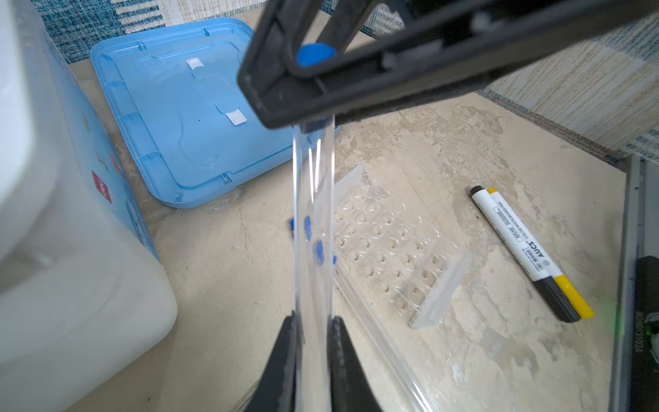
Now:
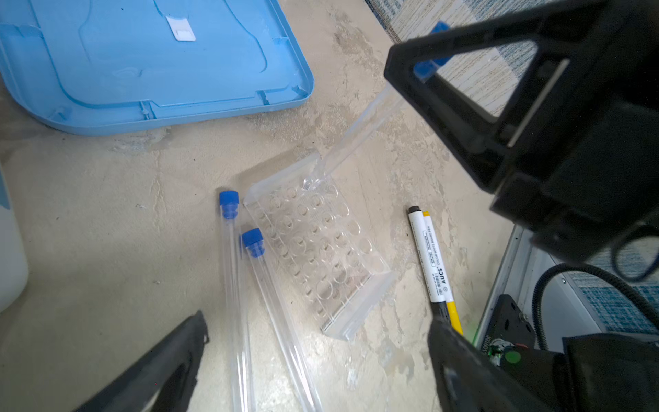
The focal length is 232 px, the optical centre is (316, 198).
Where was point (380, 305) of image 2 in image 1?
[468, 293]
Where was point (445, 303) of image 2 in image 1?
[551, 278]
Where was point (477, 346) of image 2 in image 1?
[626, 328]
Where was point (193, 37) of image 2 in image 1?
[244, 119]
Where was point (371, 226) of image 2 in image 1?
[432, 218]
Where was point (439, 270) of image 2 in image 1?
[529, 244]
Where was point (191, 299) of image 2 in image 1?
[285, 313]
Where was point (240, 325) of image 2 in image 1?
hidden
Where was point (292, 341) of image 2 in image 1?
[384, 339]
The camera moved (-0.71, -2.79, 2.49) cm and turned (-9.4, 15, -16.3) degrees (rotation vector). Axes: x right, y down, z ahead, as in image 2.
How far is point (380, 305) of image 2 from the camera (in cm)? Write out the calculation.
Same point in image 1: (468, 293)
Lens distortion: small, but non-square pixels can throw off triangulation
Estimated depth ≈ 23.9 cm
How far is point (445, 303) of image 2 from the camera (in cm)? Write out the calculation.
Same point in image 1: (551, 278)
Lens distortion: small, but non-square pixels can throw off triangulation
Estimated depth ≈ 26.2 cm
